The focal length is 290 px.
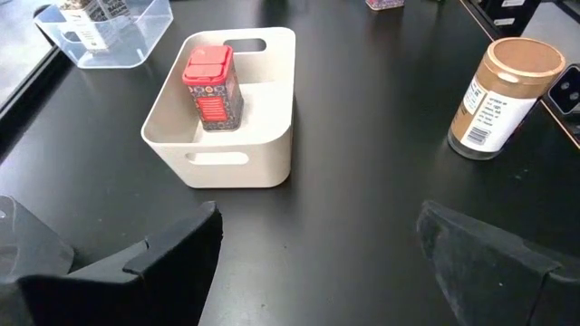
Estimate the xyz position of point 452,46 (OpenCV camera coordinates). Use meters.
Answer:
(0.260, -0.194, 0.472)

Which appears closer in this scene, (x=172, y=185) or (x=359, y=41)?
(x=172, y=185)

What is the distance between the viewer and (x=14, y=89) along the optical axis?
456 mm

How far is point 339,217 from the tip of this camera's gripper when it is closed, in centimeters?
20.2

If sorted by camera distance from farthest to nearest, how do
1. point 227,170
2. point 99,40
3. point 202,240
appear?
point 99,40 > point 227,170 > point 202,240

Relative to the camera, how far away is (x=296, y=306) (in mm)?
253

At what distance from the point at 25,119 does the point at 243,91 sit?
0.334m

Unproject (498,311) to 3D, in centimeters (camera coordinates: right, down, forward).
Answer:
(4.9, 3.5, 6.9)

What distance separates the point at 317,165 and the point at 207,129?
14.7 centimetres

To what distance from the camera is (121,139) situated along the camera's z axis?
397 mm

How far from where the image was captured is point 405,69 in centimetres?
44.6

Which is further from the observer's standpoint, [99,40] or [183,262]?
[99,40]

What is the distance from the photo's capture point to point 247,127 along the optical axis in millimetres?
382

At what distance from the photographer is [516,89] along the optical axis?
0.249 meters

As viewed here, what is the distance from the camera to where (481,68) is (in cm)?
26.8

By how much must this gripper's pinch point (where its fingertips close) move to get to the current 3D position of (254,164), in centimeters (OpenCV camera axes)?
(-4.7, -2.0, 17.2)

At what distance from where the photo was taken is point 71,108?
44.9 cm

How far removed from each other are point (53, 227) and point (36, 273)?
96 mm

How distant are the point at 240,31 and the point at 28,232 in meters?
0.304

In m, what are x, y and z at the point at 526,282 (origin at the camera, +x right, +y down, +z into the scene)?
(0.049, 0.025, 0.061)

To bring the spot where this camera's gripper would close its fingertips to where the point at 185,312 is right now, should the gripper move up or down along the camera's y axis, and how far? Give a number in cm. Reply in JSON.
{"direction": "down", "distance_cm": 2.0}

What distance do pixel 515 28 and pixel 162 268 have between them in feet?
3.088

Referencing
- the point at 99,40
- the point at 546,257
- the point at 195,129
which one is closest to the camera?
the point at 546,257

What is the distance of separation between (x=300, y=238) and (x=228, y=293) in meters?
0.083

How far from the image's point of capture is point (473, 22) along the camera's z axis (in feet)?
1.679

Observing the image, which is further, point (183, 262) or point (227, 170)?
point (227, 170)

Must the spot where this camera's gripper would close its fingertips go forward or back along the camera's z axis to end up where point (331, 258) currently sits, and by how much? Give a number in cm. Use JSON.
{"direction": "forward", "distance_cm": 16.8}
